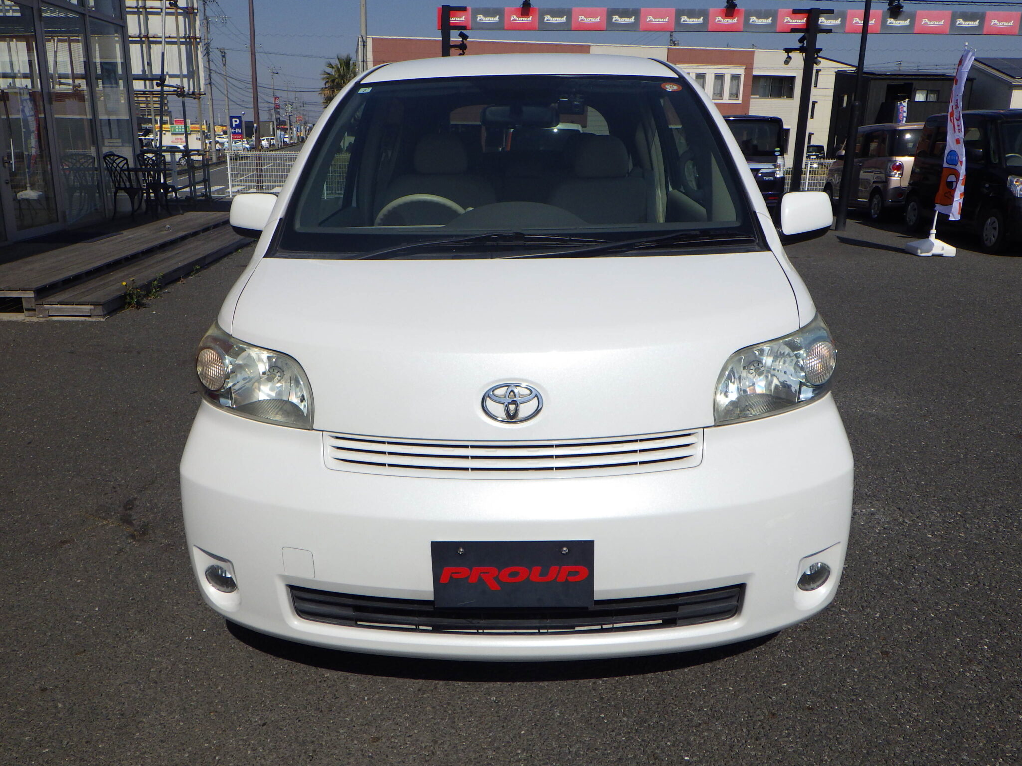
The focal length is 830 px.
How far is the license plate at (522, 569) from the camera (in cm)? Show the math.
Opposite edges: (432, 573), (593, 573)
Real size ≈ 33.0 cm
Size in the image = 593 − 432 = 161 px
Depth = focal length × real size ÷ size in the image = 830 × 33.0 ÷ 161 = 170.1 cm
